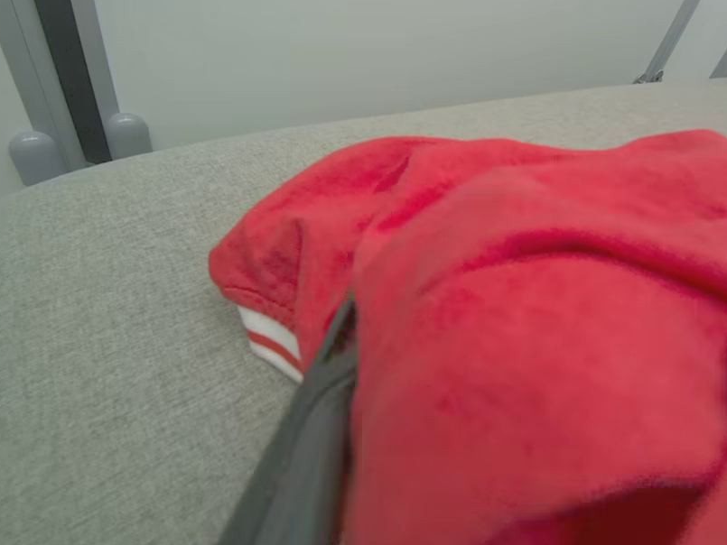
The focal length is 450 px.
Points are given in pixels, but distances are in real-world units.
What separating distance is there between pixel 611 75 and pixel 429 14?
52.9 cm

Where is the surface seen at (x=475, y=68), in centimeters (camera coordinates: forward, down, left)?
(66.3, -31.4, -17.1)

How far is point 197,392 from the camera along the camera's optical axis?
0.435 ft

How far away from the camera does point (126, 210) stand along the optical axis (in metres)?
0.197

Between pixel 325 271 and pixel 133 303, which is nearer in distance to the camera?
pixel 325 271

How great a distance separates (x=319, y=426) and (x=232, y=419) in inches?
2.69

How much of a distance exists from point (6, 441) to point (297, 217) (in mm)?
102

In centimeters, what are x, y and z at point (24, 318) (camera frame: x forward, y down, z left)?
(15.5, 1.6, 11.4)

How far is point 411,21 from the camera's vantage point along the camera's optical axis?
55.4 cm

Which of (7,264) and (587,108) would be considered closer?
(7,264)

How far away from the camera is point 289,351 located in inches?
5.33

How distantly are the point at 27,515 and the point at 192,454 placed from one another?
0.041 m

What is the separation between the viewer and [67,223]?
7.53 inches

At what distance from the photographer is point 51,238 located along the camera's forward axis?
18.4cm

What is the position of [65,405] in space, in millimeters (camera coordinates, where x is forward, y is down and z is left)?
(132, 39, 86)

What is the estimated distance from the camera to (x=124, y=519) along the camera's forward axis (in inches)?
4.35

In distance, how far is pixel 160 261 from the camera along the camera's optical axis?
0.172 meters

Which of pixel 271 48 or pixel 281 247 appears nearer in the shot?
pixel 281 247

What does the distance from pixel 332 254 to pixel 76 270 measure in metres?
0.111

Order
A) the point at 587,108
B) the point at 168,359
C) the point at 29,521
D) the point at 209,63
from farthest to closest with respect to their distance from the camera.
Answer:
the point at 209,63 > the point at 587,108 > the point at 168,359 > the point at 29,521

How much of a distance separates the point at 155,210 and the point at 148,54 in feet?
1.078

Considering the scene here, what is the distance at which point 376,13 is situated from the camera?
0.523 meters

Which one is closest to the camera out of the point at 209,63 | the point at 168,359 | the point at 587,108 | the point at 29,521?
the point at 29,521
